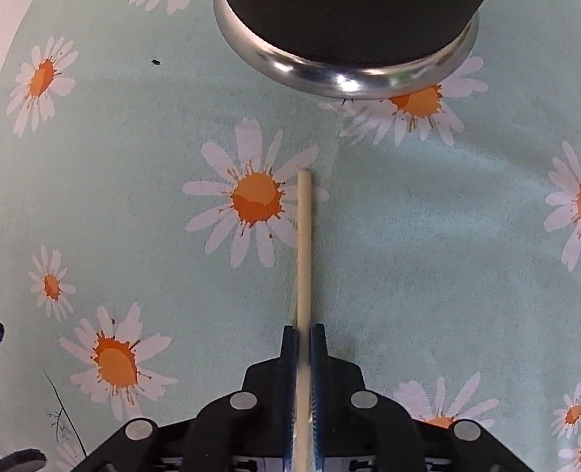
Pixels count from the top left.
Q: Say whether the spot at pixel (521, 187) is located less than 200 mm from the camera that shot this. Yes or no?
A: yes
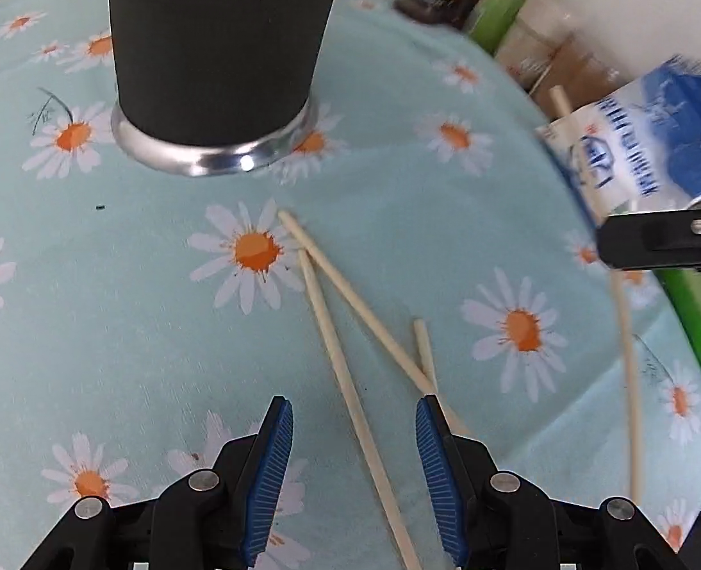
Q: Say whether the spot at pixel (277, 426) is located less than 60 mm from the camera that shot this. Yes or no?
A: no
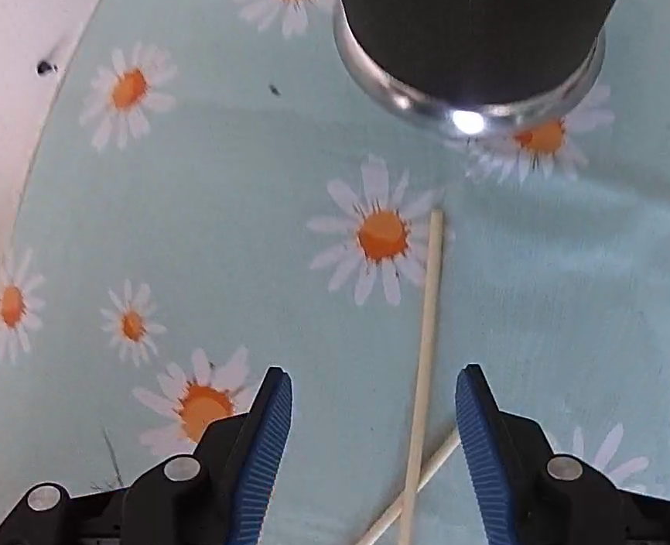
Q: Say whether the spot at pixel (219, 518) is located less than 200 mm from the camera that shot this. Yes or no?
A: yes
